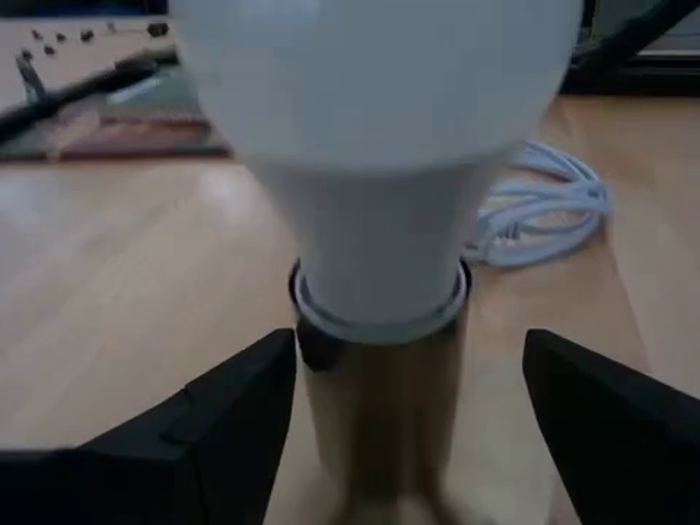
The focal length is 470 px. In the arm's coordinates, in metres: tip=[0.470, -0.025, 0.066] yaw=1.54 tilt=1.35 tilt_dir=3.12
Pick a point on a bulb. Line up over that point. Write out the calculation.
Bulb: pixel (376, 146)
Going straight down, the gripper lands at: (403, 444)
Offset right in the picture ≈ -0.007 m
Offset up in the picture ≈ -0.021 m (as if seen from straight overhead; perspective puts the point's pixel above the landing spot)
Picture right, in the arm's axes = (cos(yaw), sin(yaw)) = (cos(1.54), sin(1.54)) = (0.031, 1.000)
Picture up, in the arm's axes = (-sin(yaw), cos(yaw)) = (-1.000, 0.031)
Move = offset right · picture right + offset up · picture up = -0.007 · (0.031, 1.000) + (-0.021) · (-1.000, 0.031) = (0.021, -0.008) m
New position = tip + move = (0.470, -0.025) + (0.021, -0.008) = (0.491, -0.033) m
Length of the move = √(0.021² + (-0.008)²) = 0.022 m
Lined up to begin with (within 0.02 m)? 0.022 ≥ 0.02, so no
